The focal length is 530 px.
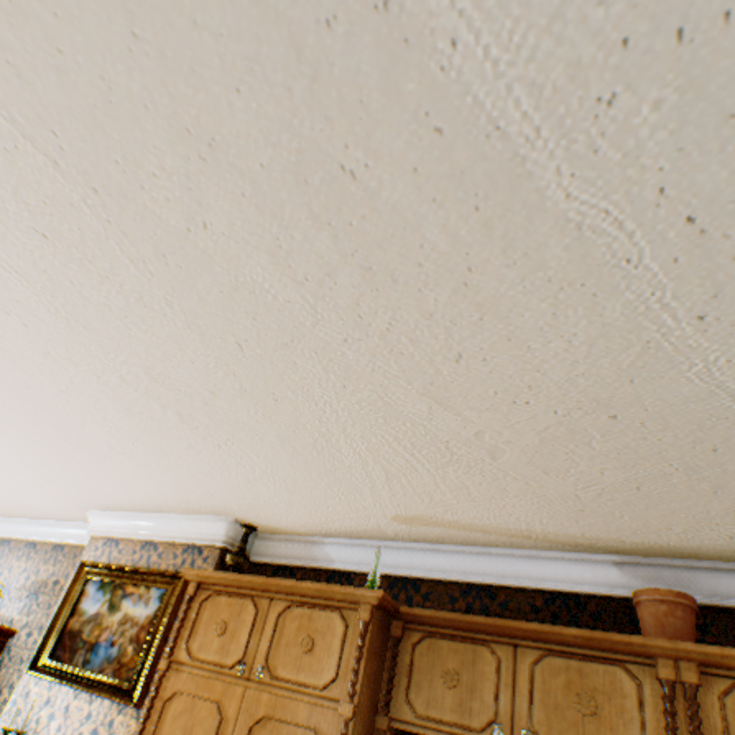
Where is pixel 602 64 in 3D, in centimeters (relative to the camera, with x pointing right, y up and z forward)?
(52, 68, 128)

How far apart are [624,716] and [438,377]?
5.68 feet

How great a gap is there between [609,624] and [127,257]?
331cm

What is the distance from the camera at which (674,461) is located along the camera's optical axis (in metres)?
2.43

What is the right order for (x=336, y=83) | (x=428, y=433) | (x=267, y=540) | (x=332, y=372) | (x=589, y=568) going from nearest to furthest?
(x=336, y=83), (x=332, y=372), (x=428, y=433), (x=589, y=568), (x=267, y=540)

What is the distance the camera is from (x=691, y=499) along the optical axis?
265cm

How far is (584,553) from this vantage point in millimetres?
3391

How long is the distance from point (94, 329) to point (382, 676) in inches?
94.3

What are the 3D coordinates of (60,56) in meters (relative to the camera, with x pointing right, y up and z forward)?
(-0.87, 0.87, 1.47)

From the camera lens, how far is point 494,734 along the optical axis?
2.48m

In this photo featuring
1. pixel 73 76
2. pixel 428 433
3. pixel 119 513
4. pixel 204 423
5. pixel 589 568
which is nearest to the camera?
pixel 73 76

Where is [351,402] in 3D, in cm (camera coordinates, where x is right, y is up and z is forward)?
(-9, -18, 256)

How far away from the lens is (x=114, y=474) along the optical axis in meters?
4.08

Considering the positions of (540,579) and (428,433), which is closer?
(428,433)

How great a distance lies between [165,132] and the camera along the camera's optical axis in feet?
5.24

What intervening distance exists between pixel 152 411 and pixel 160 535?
2052 millimetres

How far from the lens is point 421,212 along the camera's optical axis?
1663 millimetres

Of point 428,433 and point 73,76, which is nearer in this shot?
point 73,76

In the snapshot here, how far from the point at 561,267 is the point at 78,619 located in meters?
4.85

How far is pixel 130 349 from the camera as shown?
258 centimetres

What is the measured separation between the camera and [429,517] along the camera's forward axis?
345 cm

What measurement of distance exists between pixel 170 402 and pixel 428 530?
1.94 meters
